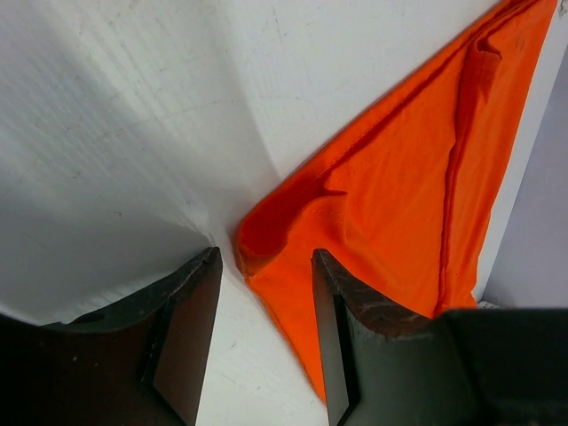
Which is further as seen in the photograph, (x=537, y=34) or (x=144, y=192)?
(x=537, y=34)

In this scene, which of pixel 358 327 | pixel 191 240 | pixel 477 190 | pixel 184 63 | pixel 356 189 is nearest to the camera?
pixel 358 327

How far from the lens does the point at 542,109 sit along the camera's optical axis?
0.437 meters

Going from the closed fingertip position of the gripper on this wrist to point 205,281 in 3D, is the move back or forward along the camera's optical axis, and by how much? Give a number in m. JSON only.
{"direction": "back", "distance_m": 0.028}

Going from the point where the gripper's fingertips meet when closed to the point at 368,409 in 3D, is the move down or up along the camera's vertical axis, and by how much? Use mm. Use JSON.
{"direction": "down", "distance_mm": 20}

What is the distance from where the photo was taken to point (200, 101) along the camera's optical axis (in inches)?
4.52

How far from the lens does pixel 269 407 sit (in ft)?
0.863

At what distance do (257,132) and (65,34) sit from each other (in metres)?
0.071

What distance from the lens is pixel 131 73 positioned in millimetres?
96

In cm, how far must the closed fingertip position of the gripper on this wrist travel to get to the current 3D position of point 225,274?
2.5

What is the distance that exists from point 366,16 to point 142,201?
122 millimetres

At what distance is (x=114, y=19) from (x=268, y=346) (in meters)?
0.191

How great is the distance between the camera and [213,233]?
145 millimetres

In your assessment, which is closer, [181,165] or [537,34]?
[181,165]

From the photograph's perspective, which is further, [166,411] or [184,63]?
[184,63]

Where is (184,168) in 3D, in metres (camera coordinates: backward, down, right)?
(-0.122, -0.017, -0.033)

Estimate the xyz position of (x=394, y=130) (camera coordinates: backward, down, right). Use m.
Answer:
(-0.197, -0.049, 0.067)

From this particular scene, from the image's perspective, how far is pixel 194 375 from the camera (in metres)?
0.109

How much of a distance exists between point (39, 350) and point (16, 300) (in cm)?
7.4

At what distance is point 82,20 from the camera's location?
0.274ft

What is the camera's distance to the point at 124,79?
3.77 inches

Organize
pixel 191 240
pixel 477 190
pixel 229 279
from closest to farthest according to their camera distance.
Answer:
pixel 191 240
pixel 229 279
pixel 477 190

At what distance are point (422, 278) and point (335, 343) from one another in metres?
0.329

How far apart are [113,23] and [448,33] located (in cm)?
19.2

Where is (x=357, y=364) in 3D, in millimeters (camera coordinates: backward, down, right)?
(-65, 28, 15)

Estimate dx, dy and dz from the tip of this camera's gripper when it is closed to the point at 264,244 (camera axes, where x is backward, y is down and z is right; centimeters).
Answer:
(0.0, -0.5, 0.0)

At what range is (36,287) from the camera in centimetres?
10.5
